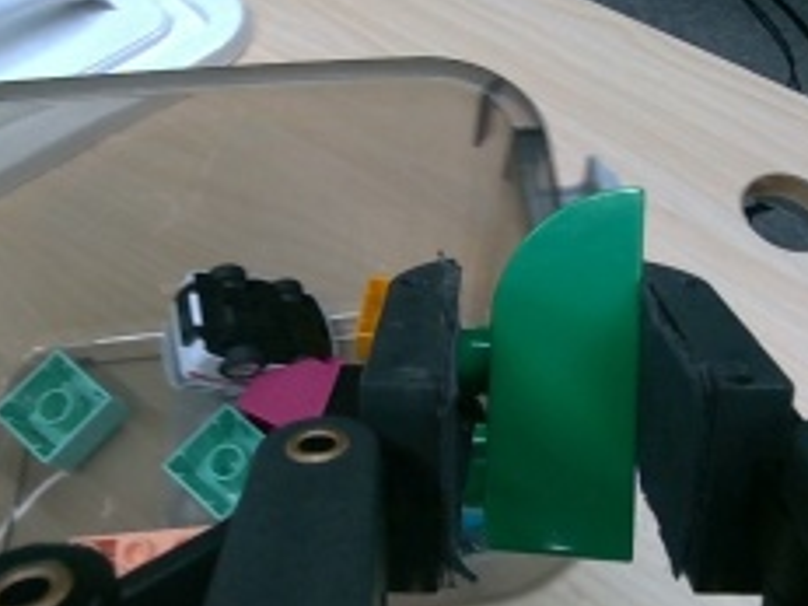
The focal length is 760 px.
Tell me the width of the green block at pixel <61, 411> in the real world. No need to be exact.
4 centimeters
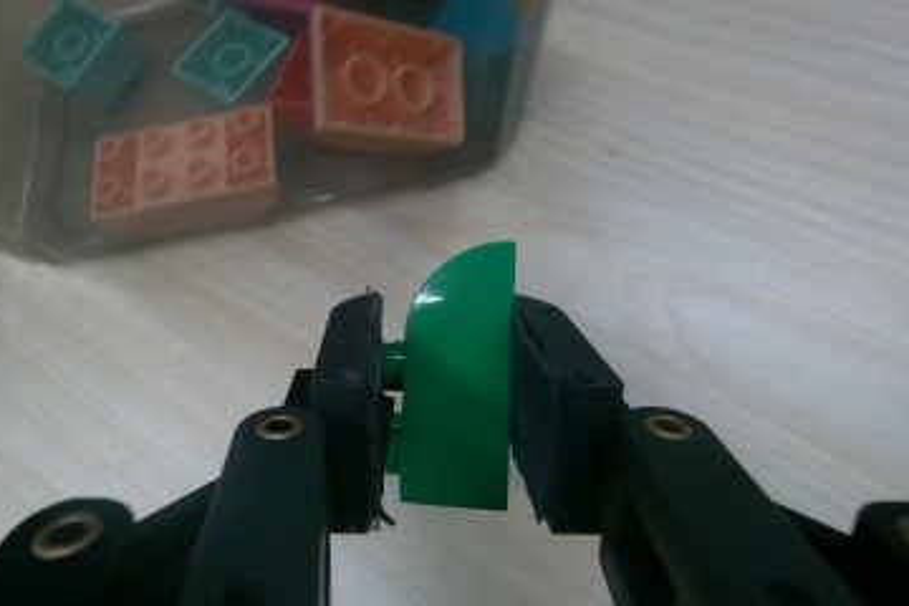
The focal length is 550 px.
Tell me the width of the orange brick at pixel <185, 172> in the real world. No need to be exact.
4 centimeters
